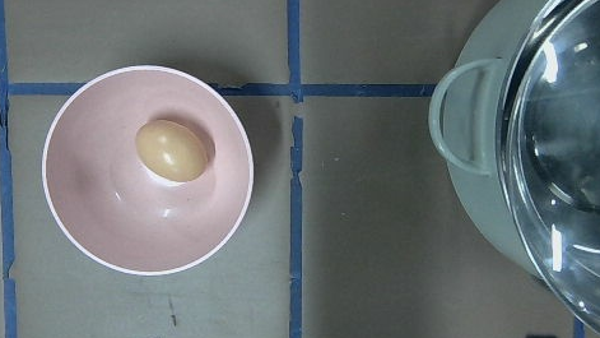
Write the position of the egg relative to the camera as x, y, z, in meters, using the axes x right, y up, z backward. [-0.093, -0.003, -0.445]
